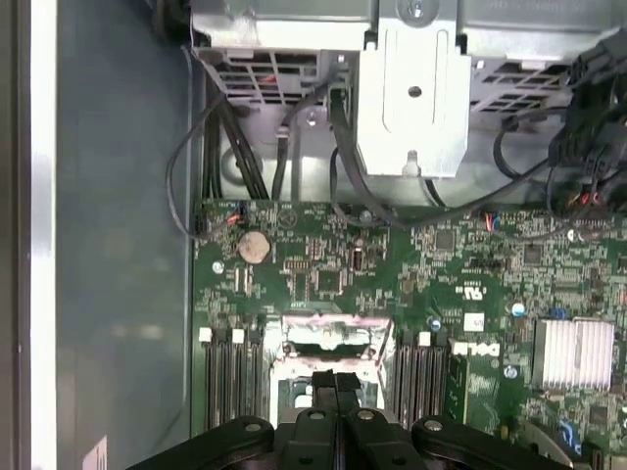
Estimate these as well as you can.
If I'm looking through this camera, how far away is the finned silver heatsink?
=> ~9.7 inches.
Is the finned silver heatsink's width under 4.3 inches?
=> Yes.
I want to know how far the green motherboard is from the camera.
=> ~10.0 inches.
